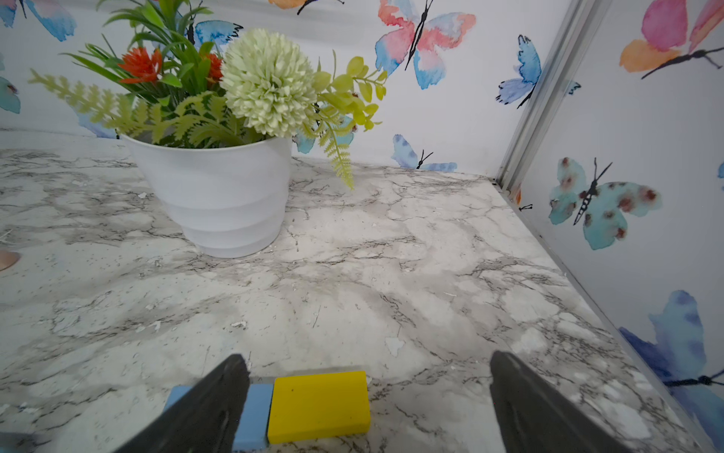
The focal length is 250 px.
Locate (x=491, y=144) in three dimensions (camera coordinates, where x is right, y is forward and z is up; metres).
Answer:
(0.243, 0.483, 0.144)

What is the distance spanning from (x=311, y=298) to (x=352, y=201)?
0.161m

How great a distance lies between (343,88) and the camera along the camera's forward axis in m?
0.202

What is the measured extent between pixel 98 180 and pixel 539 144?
68.8 cm

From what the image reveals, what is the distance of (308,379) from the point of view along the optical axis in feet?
0.545

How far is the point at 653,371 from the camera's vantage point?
0.266 meters

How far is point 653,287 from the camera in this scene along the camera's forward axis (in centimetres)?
28.7

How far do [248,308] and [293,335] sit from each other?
47 millimetres

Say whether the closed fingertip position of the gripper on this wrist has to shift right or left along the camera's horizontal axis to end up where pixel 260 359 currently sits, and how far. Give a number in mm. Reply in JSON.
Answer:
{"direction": "left", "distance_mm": 77}

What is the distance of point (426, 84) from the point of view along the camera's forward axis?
424mm

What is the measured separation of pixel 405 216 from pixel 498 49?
296 mm

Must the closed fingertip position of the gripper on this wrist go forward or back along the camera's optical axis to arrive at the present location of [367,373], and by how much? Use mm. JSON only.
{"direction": "forward", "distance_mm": 92}

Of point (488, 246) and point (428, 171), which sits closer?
point (488, 246)

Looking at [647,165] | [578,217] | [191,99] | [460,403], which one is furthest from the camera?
[578,217]

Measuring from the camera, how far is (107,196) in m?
0.306

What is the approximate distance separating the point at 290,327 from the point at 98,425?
117 mm

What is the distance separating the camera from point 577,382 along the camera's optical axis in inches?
7.89

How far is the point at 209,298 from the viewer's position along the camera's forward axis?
8.64 inches

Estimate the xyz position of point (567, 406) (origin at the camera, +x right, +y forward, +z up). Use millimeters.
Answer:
(56, 69, -46)

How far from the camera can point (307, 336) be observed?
0.669ft

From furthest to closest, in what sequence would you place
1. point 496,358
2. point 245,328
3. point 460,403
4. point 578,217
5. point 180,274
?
point 578,217
point 180,274
point 245,328
point 460,403
point 496,358

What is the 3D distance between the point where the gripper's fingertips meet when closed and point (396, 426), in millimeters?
100

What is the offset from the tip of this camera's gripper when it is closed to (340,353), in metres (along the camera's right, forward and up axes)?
(-0.019, 0.101, -0.042)

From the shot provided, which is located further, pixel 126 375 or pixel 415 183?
pixel 415 183

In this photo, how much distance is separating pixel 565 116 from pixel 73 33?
0.773 m

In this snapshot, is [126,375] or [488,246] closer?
[126,375]

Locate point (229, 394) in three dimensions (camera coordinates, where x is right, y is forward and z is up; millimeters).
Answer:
(-45, 84, -53)
